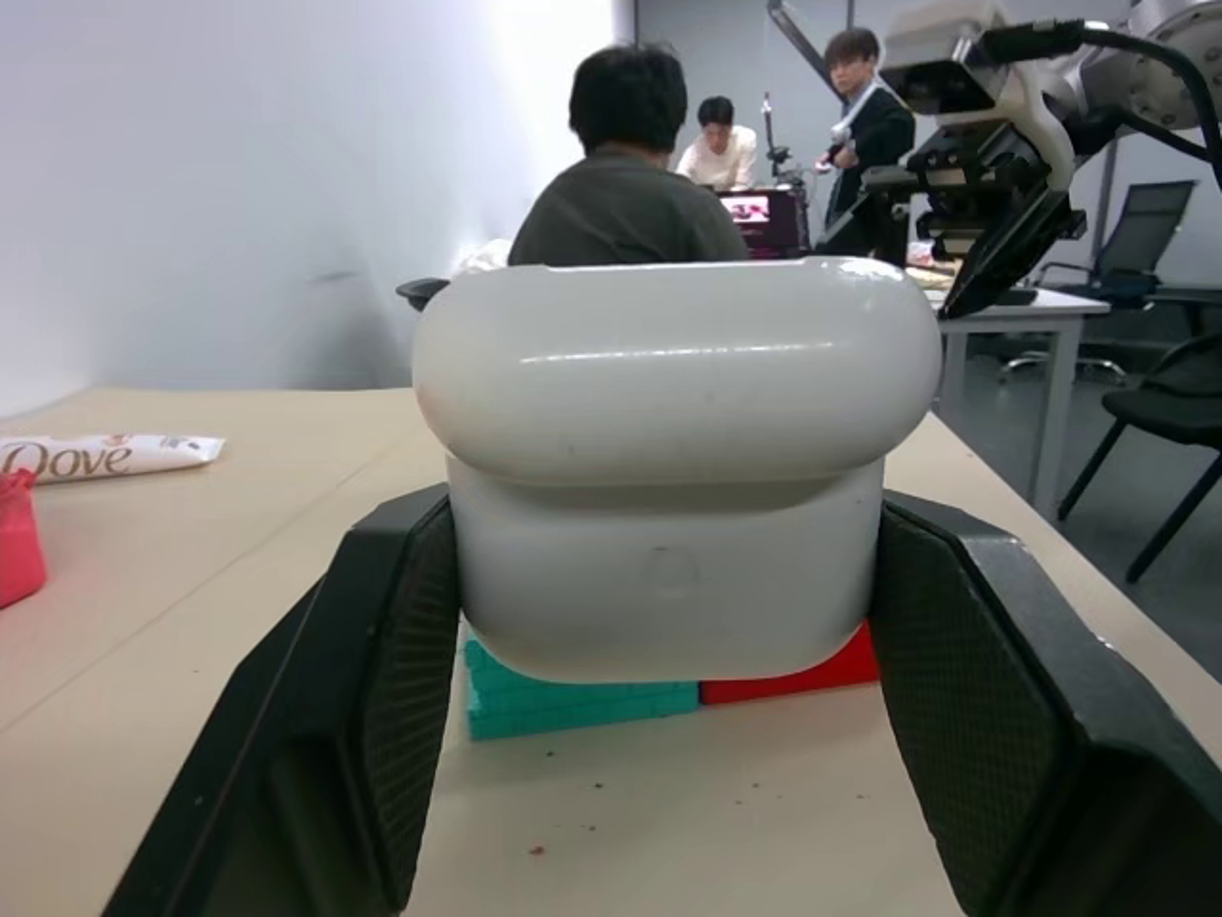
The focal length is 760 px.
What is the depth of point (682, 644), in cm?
8.5
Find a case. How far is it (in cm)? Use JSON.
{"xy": [671, 478], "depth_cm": 7.7}
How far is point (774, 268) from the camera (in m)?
0.08
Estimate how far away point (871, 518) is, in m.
0.09
